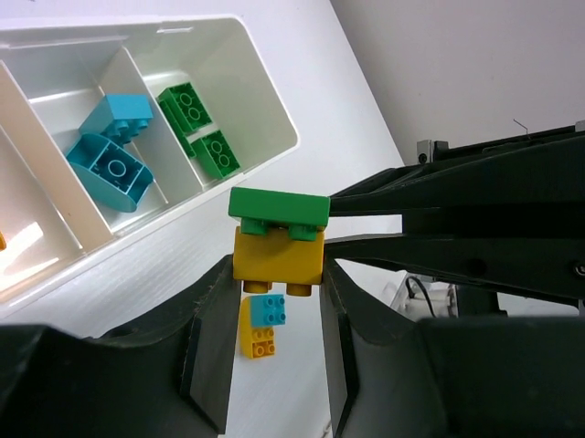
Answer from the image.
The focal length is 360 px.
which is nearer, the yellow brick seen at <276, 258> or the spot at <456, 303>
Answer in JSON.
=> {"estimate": "yellow brick seen at <276, 258>"}
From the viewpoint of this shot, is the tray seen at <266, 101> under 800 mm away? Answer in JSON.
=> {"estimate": true}
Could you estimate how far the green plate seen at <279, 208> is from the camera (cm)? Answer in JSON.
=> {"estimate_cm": 11.6}
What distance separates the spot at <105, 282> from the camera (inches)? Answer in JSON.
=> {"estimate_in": 11.4}
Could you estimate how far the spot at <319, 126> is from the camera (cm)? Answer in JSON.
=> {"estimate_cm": 56.6}
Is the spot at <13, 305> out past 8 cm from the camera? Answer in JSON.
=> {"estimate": true}
